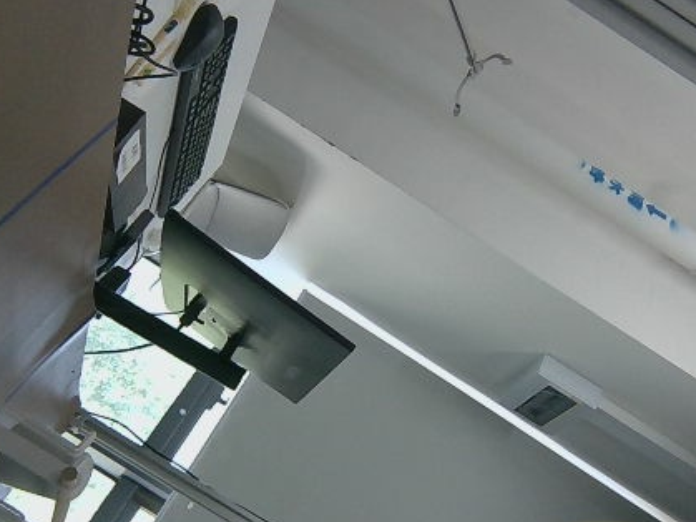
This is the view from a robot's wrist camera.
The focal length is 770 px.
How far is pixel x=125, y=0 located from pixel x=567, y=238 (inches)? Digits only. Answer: 81.7
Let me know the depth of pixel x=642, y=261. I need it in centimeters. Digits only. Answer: 257.1
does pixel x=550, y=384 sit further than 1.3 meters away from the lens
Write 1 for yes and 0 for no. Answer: 1
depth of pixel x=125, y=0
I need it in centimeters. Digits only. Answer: 66.2
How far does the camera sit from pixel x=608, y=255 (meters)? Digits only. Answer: 2.544
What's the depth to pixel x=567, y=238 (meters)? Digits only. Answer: 2.525
